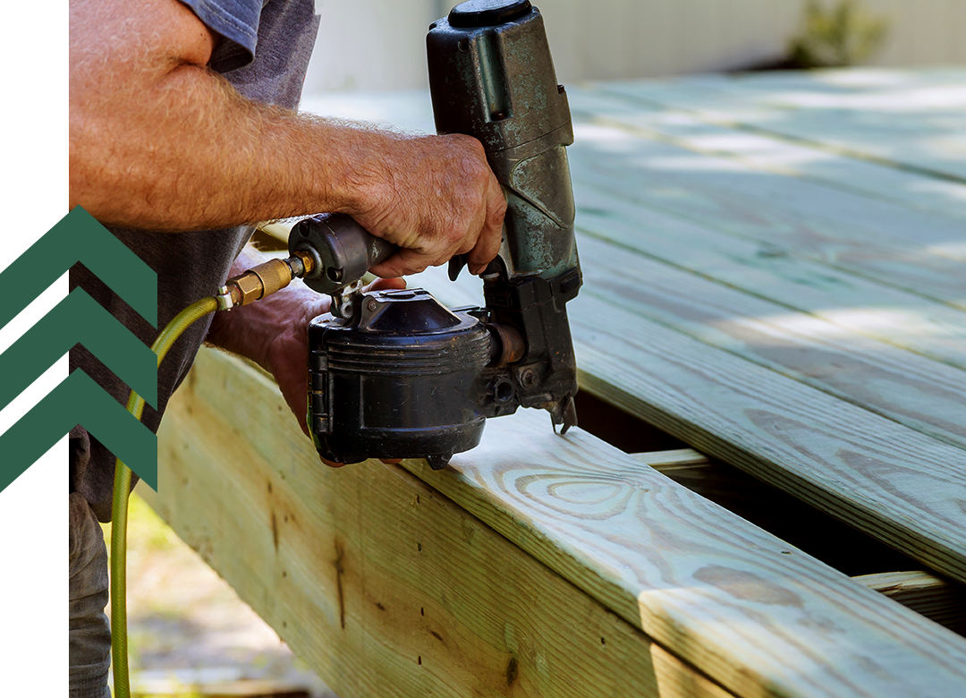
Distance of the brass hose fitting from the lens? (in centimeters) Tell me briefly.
117 centimetres.
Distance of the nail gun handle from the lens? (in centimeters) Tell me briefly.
115 centimetres.
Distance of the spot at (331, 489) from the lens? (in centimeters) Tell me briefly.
145 centimetres.
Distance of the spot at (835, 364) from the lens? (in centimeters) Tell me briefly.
149 centimetres.
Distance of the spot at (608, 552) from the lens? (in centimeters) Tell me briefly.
110 centimetres.
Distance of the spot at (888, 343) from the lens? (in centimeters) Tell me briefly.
155 centimetres.
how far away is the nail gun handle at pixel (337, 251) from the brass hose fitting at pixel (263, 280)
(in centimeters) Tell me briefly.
Just about 6 centimetres.
